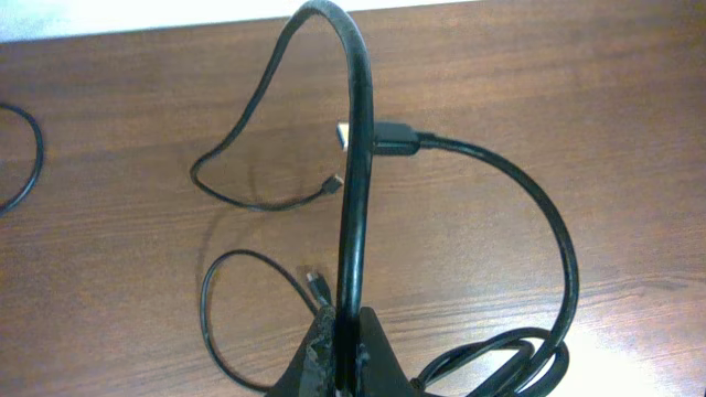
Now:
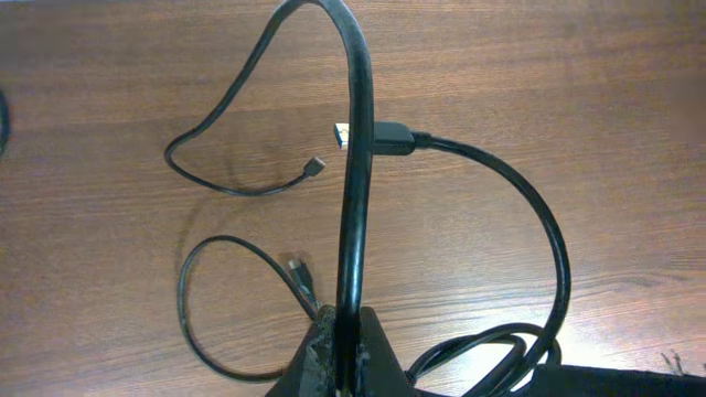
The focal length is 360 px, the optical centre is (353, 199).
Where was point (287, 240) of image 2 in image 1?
[304, 253]
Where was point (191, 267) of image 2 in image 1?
[213, 282]
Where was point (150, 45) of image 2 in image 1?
[170, 72]
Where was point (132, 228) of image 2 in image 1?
[157, 246]
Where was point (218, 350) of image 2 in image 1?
[241, 362]
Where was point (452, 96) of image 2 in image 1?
[461, 107]
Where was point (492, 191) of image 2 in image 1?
[505, 198]
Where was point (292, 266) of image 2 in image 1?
[310, 278]
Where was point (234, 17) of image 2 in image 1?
[248, 41]
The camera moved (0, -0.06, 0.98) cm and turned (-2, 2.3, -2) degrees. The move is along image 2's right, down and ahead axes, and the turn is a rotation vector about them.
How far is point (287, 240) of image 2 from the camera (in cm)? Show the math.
In image 1: (304, 253)
Lens distortion: small
Corrected for the turn = (304, 253) rotated by (2, -2.3, 2) degrees = (288, 239)
Parallax in x = 288 - 287 = 1 px, too small to triangulate
Depth by eye ≈ 40.7 cm
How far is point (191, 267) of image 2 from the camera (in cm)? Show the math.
In image 1: (213, 282)
Lens distortion: small
Corrected for the turn = (213, 282) rotated by (2, -2.3, 2) degrees = (195, 265)
Parallax in x = 195 - 191 = 4 px, too small to triangulate
Depth by eye ≈ 39.0 cm
